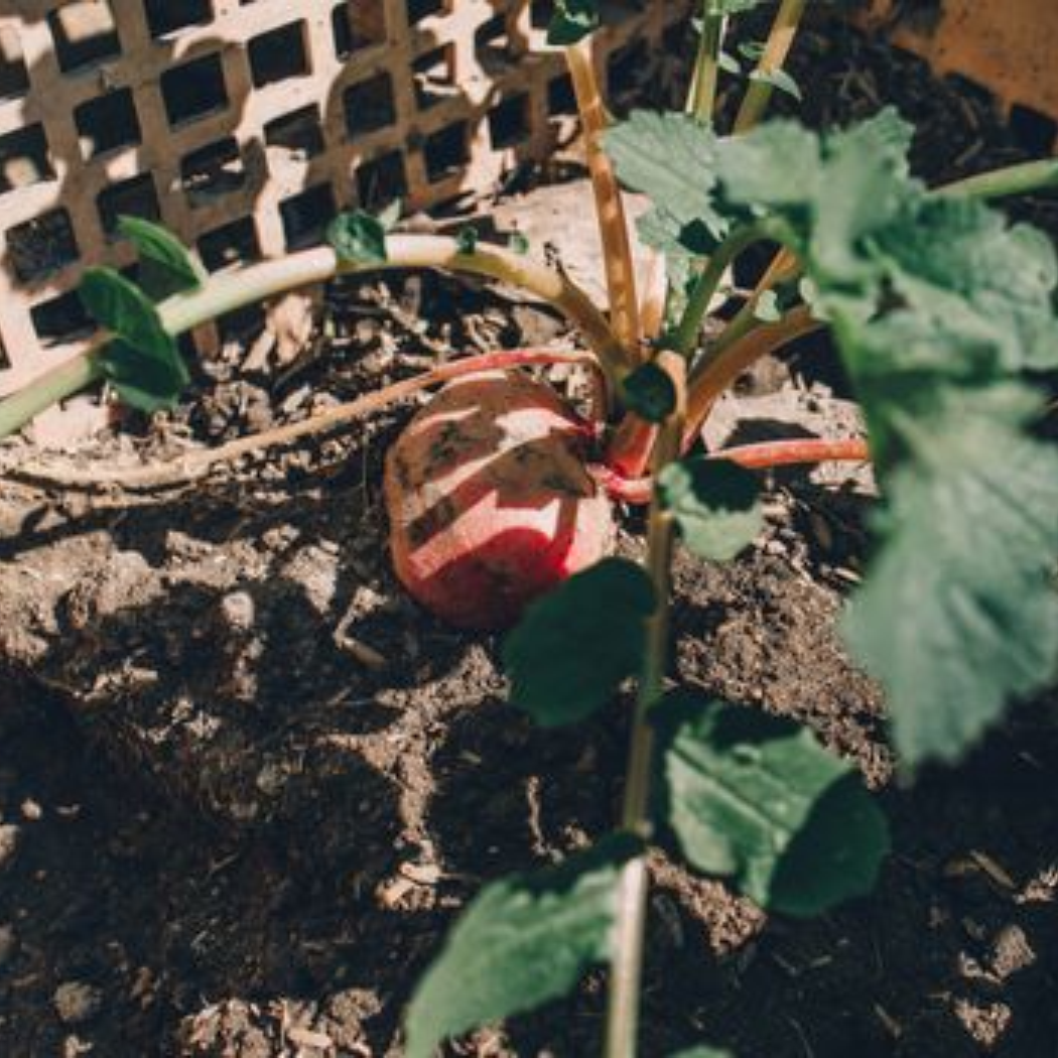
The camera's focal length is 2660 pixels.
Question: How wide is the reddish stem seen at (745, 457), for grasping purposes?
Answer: 0.003 m.

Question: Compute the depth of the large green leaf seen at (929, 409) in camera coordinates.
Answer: 0.308 m.

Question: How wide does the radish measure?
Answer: 0.035 m.

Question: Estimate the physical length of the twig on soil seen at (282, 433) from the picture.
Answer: 0.096 m.

